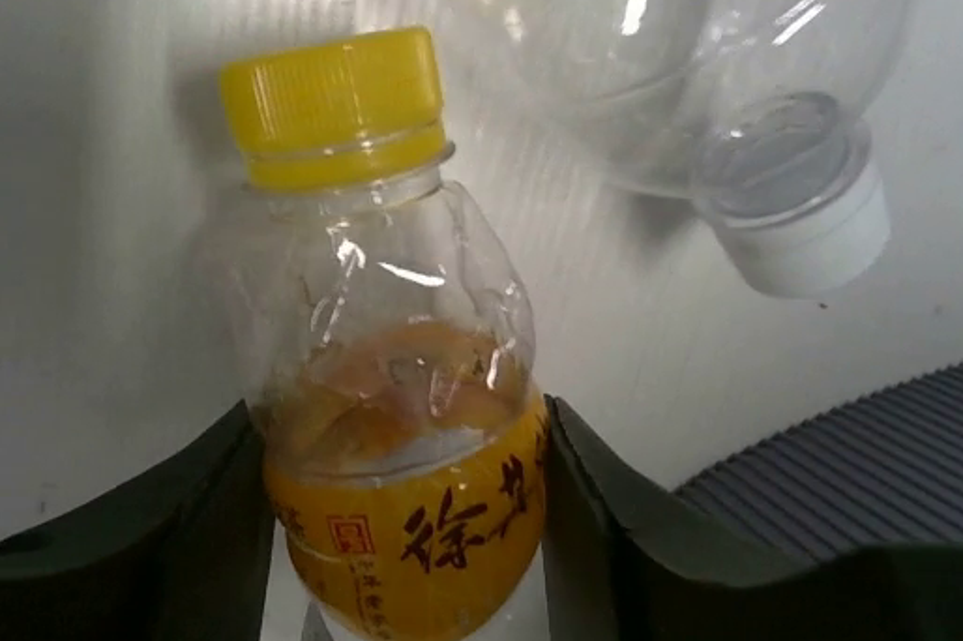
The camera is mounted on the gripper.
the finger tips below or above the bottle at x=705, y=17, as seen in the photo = Below
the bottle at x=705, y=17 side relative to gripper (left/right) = Right
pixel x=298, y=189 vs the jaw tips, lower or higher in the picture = Higher
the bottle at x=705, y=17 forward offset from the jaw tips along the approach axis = 6.6 cm
